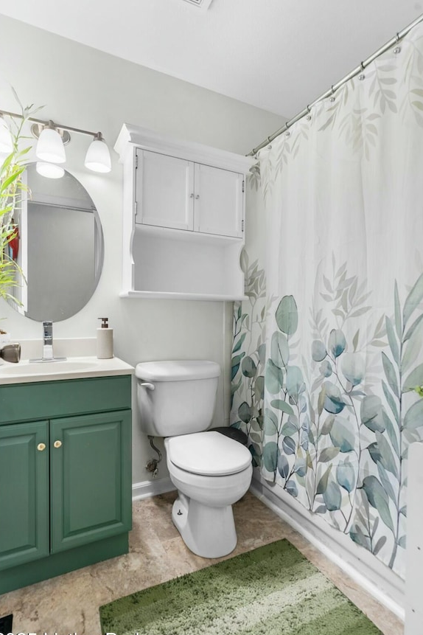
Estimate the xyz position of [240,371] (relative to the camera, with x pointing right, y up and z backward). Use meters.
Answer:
(0.19, -0.35, -2.19)

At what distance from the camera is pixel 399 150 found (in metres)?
1.21

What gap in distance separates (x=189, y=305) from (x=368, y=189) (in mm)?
1195

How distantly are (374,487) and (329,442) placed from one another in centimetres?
25

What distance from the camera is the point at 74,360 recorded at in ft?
5.72

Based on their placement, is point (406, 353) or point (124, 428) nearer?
point (406, 353)

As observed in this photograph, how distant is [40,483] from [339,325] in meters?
1.36

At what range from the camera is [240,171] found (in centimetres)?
205

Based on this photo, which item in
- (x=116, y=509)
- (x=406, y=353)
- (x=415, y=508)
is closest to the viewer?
(x=415, y=508)

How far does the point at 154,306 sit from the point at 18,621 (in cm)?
145

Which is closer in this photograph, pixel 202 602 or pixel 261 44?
pixel 202 602

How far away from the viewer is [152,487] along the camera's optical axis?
203 cm

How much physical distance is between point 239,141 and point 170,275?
1047mm

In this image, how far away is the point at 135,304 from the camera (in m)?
1.99

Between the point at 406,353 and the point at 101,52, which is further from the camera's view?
the point at 101,52

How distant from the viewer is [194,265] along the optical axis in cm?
217

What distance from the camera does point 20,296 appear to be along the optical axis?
1.70m

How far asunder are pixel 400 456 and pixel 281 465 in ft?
2.39

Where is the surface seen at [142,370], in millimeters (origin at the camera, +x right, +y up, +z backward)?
(-368, -285, -1832)

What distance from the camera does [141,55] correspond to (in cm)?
192

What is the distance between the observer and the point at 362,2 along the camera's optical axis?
1574 mm

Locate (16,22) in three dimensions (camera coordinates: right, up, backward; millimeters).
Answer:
(-959, 1449, -1694)

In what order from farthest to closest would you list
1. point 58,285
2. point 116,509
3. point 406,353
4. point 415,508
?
1. point 58,285
2. point 116,509
3. point 406,353
4. point 415,508
